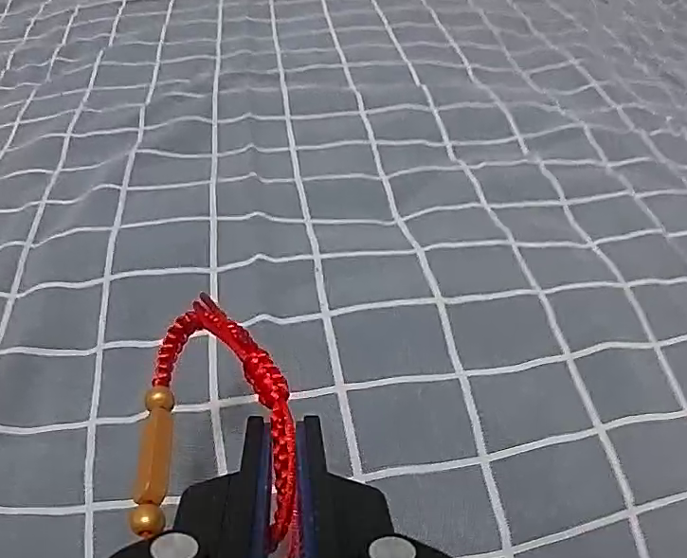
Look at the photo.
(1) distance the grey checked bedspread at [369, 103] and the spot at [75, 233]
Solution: ~21.3 cm.
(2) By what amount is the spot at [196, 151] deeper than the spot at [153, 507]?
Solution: ~21.8 cm.
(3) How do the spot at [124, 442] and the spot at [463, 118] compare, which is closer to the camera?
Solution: The spot at [124, 442].
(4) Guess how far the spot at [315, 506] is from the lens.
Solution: ~9.1 cm.
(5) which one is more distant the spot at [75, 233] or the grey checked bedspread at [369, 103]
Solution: The grey checked bedspread at [369, 103].
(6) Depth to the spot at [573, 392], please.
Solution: ~22.2 cm.
